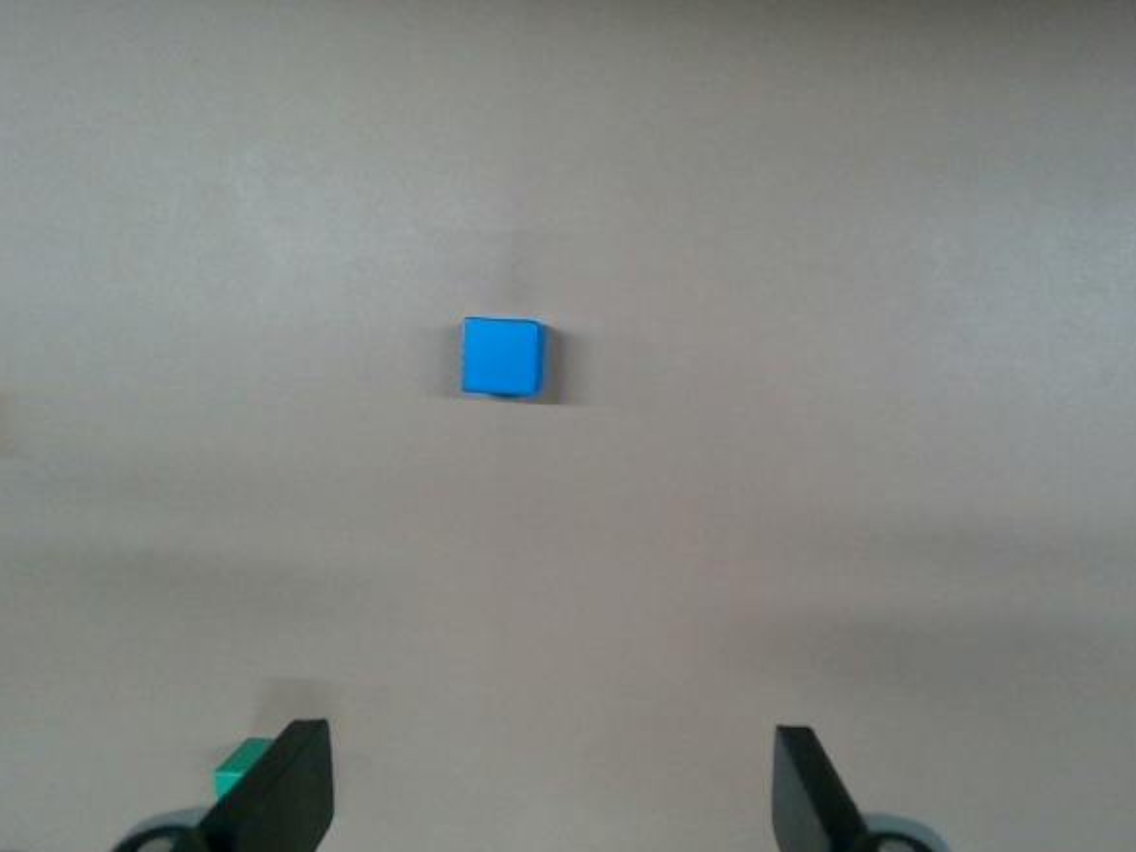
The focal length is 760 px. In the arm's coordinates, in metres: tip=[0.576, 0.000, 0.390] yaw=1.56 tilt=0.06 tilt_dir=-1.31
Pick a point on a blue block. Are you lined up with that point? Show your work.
Blue block: at (502, 349)
Spot straight below the gripper: (621, 480)
Offset right in the picture ≈ -0.074 m
Offset up in the picture ≈ 0.095 m
Picture right, in the arm's axes = (cos(yaw), sin(yaw)) = (cos(1.56), sin(1.56)) = (0.011, 1.000)
Picture up, in the arm's axes = (-sin(yaw), cos(yaw)) = (-1.000, 0.011)
Move = offset right · picture right + offset up · picture up = -0.074 · (0.011, 1.000) + 0.095 · (-1.000, 0.011) = (-0.096, -0.073) m
New position = tip + move = (0.576, 0.000) + (-0.096, -0.073) = (0.480, -0.073) m
Distance to move = √((-0.096)² + (-0.073)²) = 0.121 m
Lined up (within 0.02 m)? 0.121 ≥ 0.02, so no
